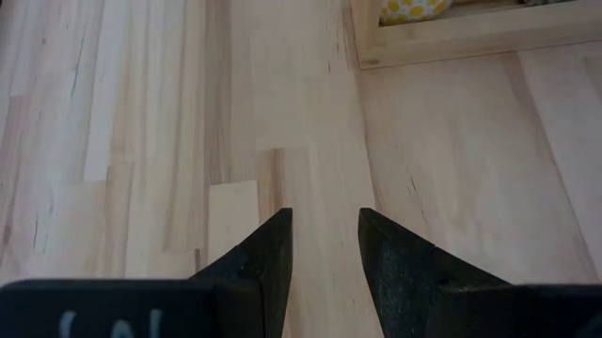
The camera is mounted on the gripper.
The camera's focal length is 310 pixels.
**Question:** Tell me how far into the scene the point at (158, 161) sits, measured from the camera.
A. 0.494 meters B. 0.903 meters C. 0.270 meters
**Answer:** C.

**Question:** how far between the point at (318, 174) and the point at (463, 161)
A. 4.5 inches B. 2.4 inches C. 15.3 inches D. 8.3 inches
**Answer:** A.

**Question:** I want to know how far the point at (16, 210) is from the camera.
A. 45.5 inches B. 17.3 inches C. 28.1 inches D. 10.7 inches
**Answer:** D.

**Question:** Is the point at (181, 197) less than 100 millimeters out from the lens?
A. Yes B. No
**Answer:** B.

